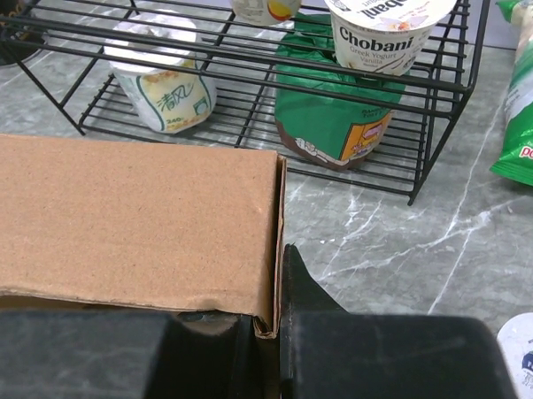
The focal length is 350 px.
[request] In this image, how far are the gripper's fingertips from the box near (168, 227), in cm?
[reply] about 5.8 centimetres
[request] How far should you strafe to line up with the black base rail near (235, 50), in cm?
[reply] left 4.0 centimetres
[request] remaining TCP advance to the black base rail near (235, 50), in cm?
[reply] about 19.5 centimetres
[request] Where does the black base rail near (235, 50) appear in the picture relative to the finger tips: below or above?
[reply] above
